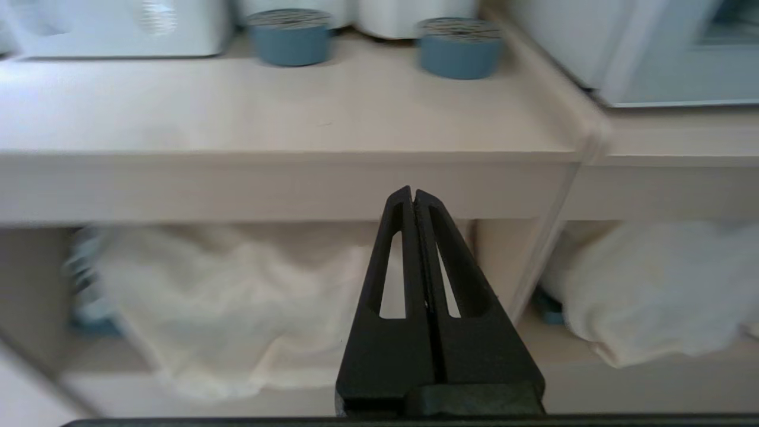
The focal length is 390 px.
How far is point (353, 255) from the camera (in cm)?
66.5
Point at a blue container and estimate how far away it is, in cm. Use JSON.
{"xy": [288, 31], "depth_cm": 52.3}
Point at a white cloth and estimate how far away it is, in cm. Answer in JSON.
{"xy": [652, 282], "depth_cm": 71.4}
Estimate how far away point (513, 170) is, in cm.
42.6
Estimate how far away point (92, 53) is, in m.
0.549
